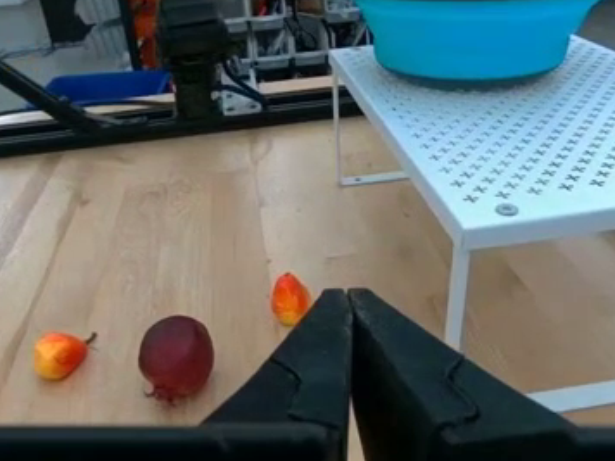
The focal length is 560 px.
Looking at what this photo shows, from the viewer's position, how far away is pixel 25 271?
1.577ft

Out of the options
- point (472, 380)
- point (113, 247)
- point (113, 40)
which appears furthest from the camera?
point (113, 40)

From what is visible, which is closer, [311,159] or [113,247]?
[113,247]

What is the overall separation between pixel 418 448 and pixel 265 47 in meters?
2.426

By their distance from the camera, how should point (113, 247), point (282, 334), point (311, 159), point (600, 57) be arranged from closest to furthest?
point (282, 334), point (600, 57), point (113, 247), point (311, 159)

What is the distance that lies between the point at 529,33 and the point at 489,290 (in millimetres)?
185

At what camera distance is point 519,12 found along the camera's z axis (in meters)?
0.342

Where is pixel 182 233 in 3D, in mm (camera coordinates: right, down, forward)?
(-118, 3, 522)

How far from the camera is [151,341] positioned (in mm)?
345

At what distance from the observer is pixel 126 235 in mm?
524

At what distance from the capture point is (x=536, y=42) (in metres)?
0.363

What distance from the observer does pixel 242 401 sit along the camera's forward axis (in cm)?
6.4

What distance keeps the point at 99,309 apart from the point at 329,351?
0.393 meters

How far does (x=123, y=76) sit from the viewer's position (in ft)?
7.976

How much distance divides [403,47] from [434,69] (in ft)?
0.088

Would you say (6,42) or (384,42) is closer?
(384,42)

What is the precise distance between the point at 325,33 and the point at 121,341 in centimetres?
210.1

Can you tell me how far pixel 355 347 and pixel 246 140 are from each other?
63.3 cm

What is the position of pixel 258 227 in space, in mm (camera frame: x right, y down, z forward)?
(-47, -3, 523)

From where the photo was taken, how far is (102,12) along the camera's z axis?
2.574 metres

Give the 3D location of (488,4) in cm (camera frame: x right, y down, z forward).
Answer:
(10.8, -13.6, 33.6)

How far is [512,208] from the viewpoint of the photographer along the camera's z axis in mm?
262

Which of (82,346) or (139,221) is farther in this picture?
(139,221)
